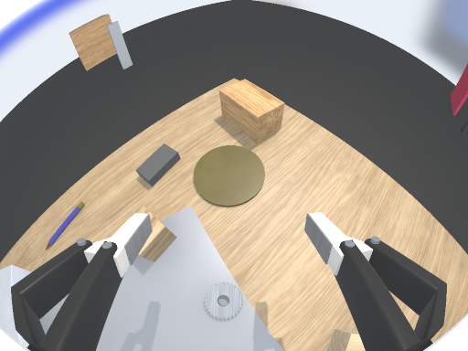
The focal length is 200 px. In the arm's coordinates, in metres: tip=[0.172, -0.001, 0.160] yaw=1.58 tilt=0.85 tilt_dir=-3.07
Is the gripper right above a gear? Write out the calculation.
Gear: pixel (219, 308)
Where the gripper would land if lowered straight down: (236, 258)
Offset right in the image ≈ -0.016 m
Offset up in the image ≈ -0.053 m
Image right, in the arm's axes = (cos(yaw), sin(yaw)) = (cos(1.58), sin(1.58)) = (-0.009, 1.000)
Image up, in the arm's axes = (-sin(yaw), cos(yaw)) = (-1.000, -0.009)
Move = offset right × image right + offset up × image up = -0.016 × (-0.009, 1.000) + (-0.053) × (-1.000, -0.009) = (0.053, -0.016) m
New position = tip + move = (0.172, -0.001) + (0.053, -0.016) = (0.225, -0.017) m
Distance to move = √(0.053² + (-0.016)²) = 0.055 m
Lined up (within 0.02 m)? 0.055 ≥ 0.02, so no
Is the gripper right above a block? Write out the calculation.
Block: pixel (156, 239)
Where the gripper would land if lowered straight down: (236, 258)
Offset right in the image ≈ -0.076 m
Offset up in the image ≈ 0.013 m
Image right, in the arm's axes = (cos(yaw), sin(yaw)) = (cos(1.58), sin(1.58)) = (-0.009, 1.000)
Image up, in the arm's axes = (-sin(yaw), cos(yaw)) = (-1.000, -0.009)
Move = offset right × image right + offset up × image up = -0.076 × (-0.009, 1.000) + 0.013 × (-1.000, -0.009) = (-0.012, -0.076) m
New position = tip + move = (0.172, -0.001) + (-0.012, -0.076) = (0.160, -0.077) m
Distance to move = √((-0.012)² + (-0.076)²) = 0.077 m
Lined up (within 0.02 m)? 0.077 ≥ 0.02, so no
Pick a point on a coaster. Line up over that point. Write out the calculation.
Coaster: pixel (228, 175)
Where the gripper would land if lowered straight down: (236, 258)
Offset right in the image ≈ -0.007 m
Offset up in the image ≈ 0.102 m
Image right, in the arm's axes = (cos(yaw), sin(yaw)) = (cos(1.58), sin(1.58)) = (-0.009, 1.000)
Image up, in the arm's axes = (-sin(yaw), cos(yaw)) = (-1.000, -0.009)
Move = offset right × image right + offset up × image up = -0.007 × (-0.009, 1.000) + 0.102 × (-1.000, -0.009) = (-0.102, -0.008) m
New position = tip + move = (0.172, -0.001) + (-0.102, -0.008) = (0.070, -0.009) m
Distance to move = √((-0.102)² + (-0.008)²) = 0.102 m
Lined up to begin with (within 0.02 m)? 0.102 ≥ 0.02, so no
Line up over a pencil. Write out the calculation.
Pencil: pixel (65, 224)
Where the gripper would land if lowered straight down: (236, 258)
Offset right in the image ≈ -0.249 m
Offset up in the image ≈ 0.028 m
Image right, in the arm's axes = (cos(yaw), sin(yaw)) = (cos(1.58), sin(1.58)) = (-0.009, 1.000)
Image up, in the arm's axes = (-sin(yaw), cos(yaw)) = (-1.000, -0.009)
Move = offset right × image right + offset up × image up = -0.249 × (-0.009, 1.000) + 0.028 × (-1.000, -0.009) = (-0.026, -0.249) m
New position = tip + move = (0.172, -0.001) + (-0.026, -0.249) = (0.146, -0.250) m
Distance to move = √((-0.026)² + (-0.249)²) = 0.250 m
Lined up to begin with (within 0.02 m)? 0.250 ≥ 0.02, so no
